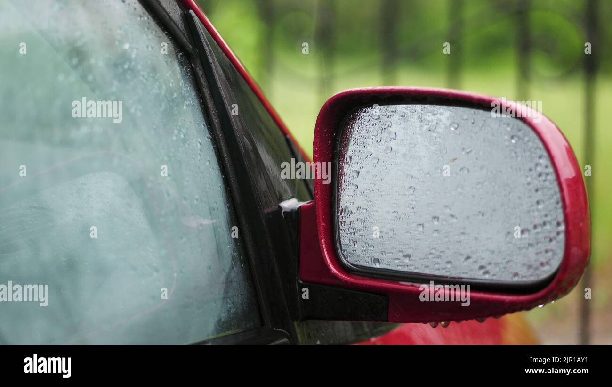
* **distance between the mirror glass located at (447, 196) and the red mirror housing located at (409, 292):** 7.9 cm
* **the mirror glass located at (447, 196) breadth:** 17.8 cm
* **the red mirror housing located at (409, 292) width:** 21.9 cm
